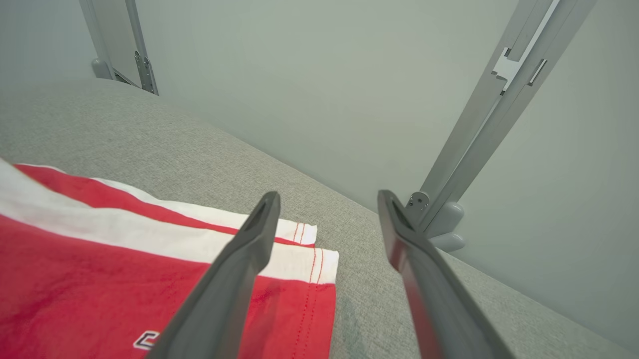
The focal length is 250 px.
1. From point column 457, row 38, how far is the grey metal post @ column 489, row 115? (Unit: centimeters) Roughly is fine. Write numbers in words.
eleven centimetres
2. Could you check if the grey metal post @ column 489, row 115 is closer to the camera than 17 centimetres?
no
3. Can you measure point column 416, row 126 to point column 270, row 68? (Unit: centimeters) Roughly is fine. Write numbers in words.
thirty-two centimetres
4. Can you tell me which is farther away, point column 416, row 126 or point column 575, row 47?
point column 416, row 126
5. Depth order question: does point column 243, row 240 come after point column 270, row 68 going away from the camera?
no
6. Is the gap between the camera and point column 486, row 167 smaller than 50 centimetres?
yes
